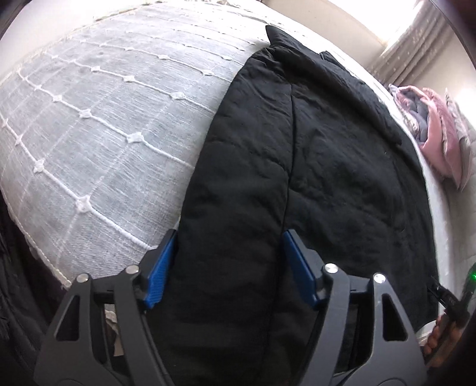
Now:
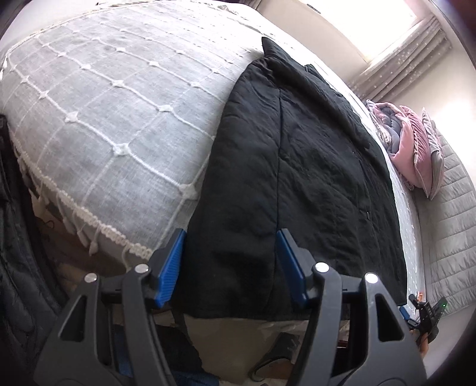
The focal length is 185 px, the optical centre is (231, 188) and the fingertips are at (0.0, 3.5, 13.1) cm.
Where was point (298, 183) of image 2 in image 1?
[316, 223]
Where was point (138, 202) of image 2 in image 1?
[105, 269]
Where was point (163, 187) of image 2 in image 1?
[131, 251]
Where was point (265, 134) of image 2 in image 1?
[267, 160]
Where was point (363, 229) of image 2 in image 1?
[397, 254]
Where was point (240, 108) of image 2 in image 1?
[230, 124]
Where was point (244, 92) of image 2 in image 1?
[240, 97]
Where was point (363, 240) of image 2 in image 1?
[396, 268]
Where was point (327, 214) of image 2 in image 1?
[355, 254]
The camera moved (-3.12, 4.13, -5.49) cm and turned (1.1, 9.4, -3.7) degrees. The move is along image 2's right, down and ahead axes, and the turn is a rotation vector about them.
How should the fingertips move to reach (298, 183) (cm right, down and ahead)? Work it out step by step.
Same point in image 1: (316, 223)
Lens distortion: small
Corrected for the turn = (316, 223) rotated by (-1.1, -9.4, 3.7) degrees = (279, 229)
Shift in y = 229 − 183 = 46 px
Pixels from centre = 229 − 188 = 41 px
Depth = (focal length × move down − pixels from centre × move ahead) / shift = (185 × 4.13 − 41 × (-5.49)) / 46 = (764.05 − (-225.09)) / 46 = 989.14 / 46 = 21.5 cm
Right of the camera ≈ 8.1 cm
Down from the camera ≈ -0.6 cm
From the fingertips = (right, down, depth) − fingertips = (8.1, -0.6, 21.5) − (0.0, 3.5, 13.1) = (8.1, -4.1, 8.4) cm
Is that point where the fingertips would close? no
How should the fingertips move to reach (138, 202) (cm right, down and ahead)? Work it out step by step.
Same point in image 1: (105, 269)
Lens distortion: too large to triangulate
Estimated depth ≈ 13.7 cm
Right of the camera ≈ -7.6 cm
Down from the camera ≈ 1.1 cm
From the fingertips = (right, down, depth) − fingertips = (-7.6, 1.1, 13.7) − (0.0, 3.5, 13.1) = (-7.6, -2.4, 0.6) cm
Is that point where the fingertips would close? no
